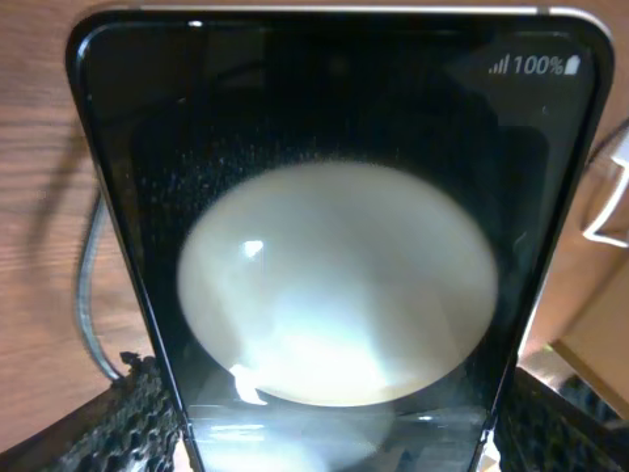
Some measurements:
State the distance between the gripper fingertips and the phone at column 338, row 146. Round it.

2 inches.

